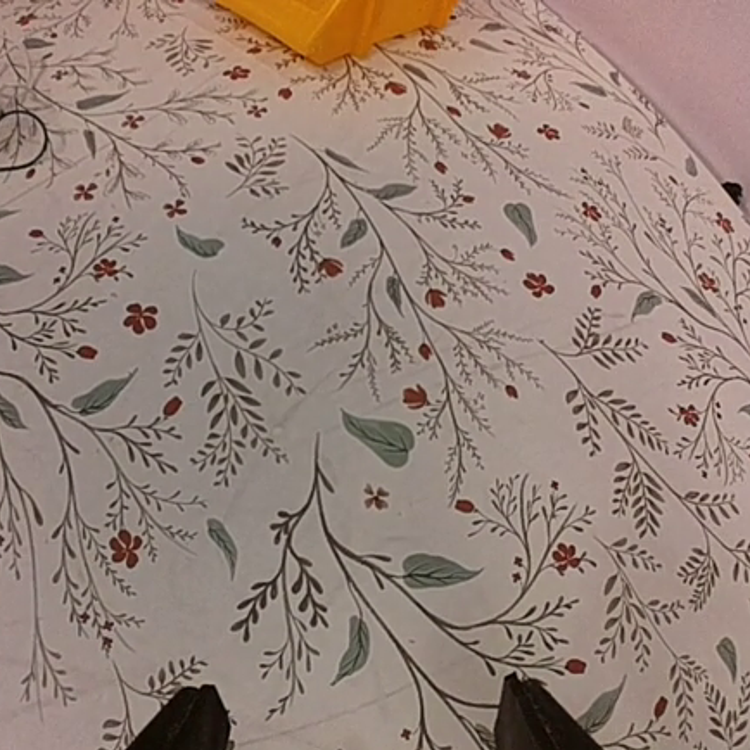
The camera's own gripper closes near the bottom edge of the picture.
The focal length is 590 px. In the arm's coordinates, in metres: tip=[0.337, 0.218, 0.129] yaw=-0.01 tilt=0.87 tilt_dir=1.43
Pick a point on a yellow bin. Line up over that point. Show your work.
Yellow bin: pixel (325, 30)
Spot straight below the gripper: (307, 685)
Error right in the image ≈ 0.002 m
Error up in the image ≈ 0.349 m
Image right, in the arm's axes = (cos(yaw), sin(yaw)) = (cos(-0.01), sin(-0.01)) = (1.000, -0.010)
Image up, in the arm's axes = (-sin(yaw), cos(yaw)) = (0.010, 1.000)
Move = error right × image right + error up × image up = 0.002 × (1.000, -0.010) + 0.349 × (0.010, 1.000) = (0.005, 0.349) m
Goal = tip + move = (0.337, 0.218) + (0.005, 0.349) = (0.342, 0.567) m
Distance to move = √(0.005² + 0.349²) = 0.349 m
Already lined up (within 0.02 m)? 0.349 ≥ 0.02, so no
